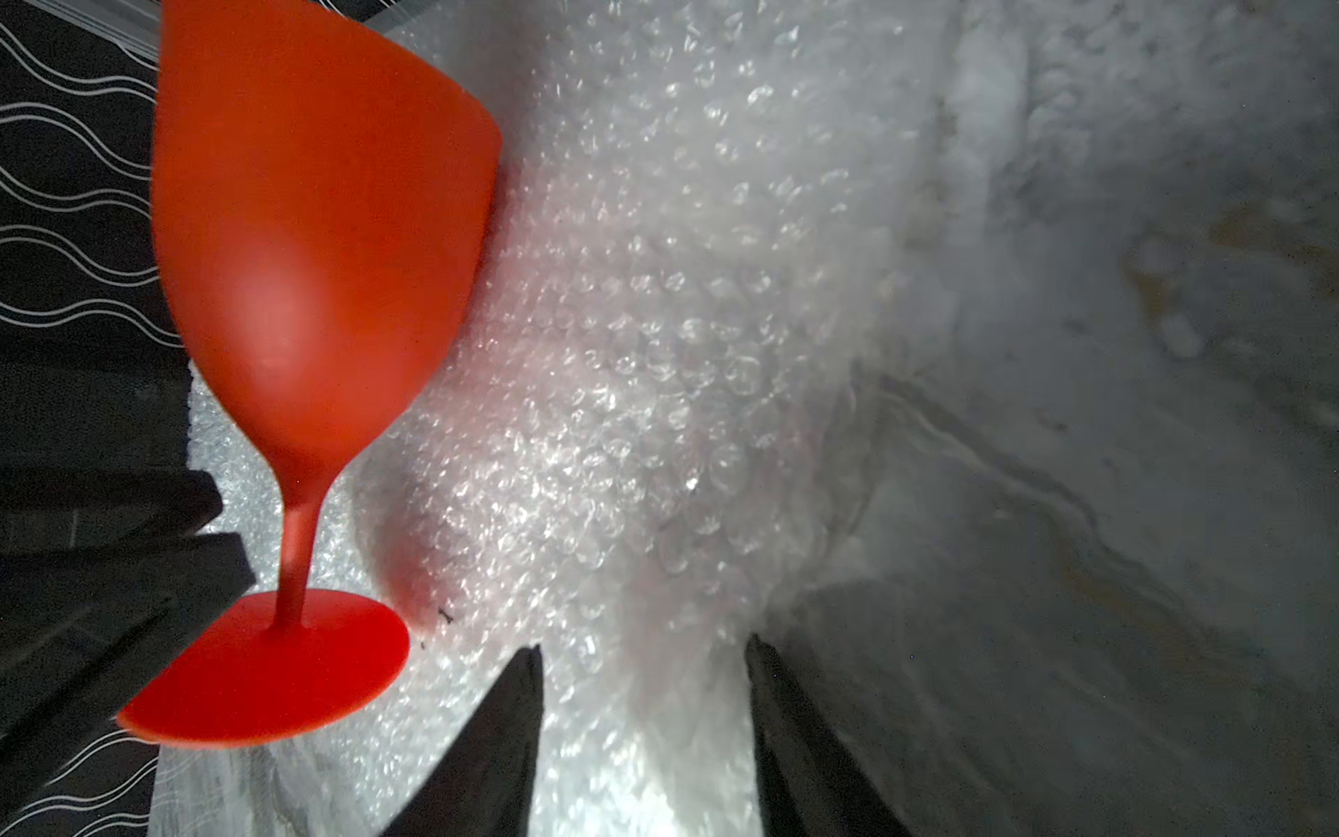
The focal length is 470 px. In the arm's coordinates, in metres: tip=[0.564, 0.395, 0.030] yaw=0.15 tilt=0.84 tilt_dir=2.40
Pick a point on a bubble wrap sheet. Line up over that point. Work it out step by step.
Bubble wrap sheet: at (616, 475)
Where the gripper would land: (689, 660)
Gap right in the picture ≈ -0.020 m
Gap up in the picture ≈ 0.038 m
Picture right, in the arm's axes = (cos(yaw), sin(yaw)) = (cos(0.15), sin(0.15)) = (0.989, 0.149)
Picture up, in the arm's axes = (-sin(yaw), cos(yaw)) = (-0.149, 0.989)
Move = gap right × picture right + gap up × picture up = -0.020 × (0.989, 0.149) + 0.038 × (-0.149, 0.989) = (-0.025, 0.035) m
New position = tip + move = (0.564, 0.395) + (-0.025, 0.035) = (0.539, 0.430) m
Distance to move = √((-0.025)² + 0.035²) = 0.043 m
Lined up before moving (within 0.02 m)? 0.043 ≥ 0.02, so no
